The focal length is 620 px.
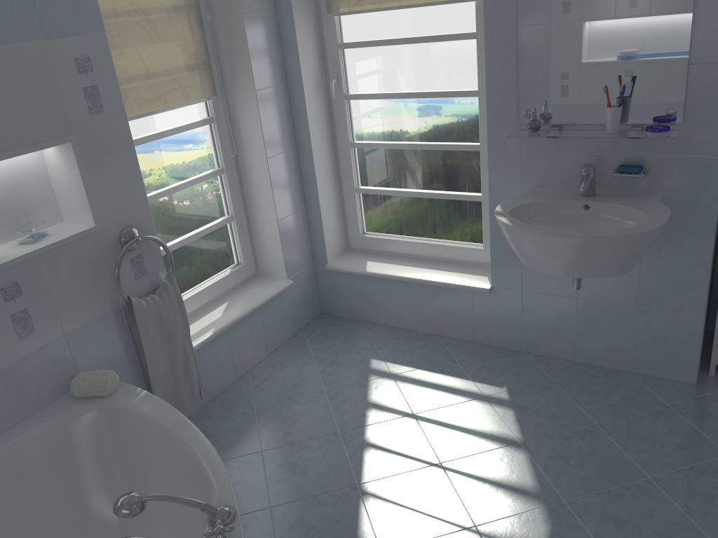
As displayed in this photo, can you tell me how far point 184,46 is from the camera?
2807mm

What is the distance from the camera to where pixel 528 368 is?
115 inches

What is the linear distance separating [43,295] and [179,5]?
142 cm

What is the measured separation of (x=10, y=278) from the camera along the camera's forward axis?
2.09 m

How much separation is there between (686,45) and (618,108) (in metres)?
0.30

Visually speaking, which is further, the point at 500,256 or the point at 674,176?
the point at 500,256

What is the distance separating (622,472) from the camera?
226 centimetres

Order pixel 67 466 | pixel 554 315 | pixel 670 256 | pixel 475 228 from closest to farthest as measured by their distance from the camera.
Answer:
pixel 67 466
pixel 670 256
pixel 554 315
pixel 475 228

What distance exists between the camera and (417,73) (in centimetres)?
302

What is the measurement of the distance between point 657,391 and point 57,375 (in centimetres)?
242

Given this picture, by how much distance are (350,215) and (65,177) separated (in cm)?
162

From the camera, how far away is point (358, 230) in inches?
140

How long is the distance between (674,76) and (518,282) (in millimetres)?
1093

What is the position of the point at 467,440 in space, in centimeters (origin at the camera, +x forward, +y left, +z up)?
(251, -44, -69)

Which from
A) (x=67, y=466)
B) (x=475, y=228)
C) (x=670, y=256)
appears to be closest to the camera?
(x=67, y=466)

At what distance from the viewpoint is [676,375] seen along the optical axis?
2.71 metres

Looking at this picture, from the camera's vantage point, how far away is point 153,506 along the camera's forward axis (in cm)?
215

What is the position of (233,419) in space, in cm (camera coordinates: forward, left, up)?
(282, 57, -68)

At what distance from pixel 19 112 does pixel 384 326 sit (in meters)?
2.08

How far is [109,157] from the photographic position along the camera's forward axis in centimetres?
235

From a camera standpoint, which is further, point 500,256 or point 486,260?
point 486,260

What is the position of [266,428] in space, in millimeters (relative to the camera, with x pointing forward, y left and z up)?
(2732, 408, -701)
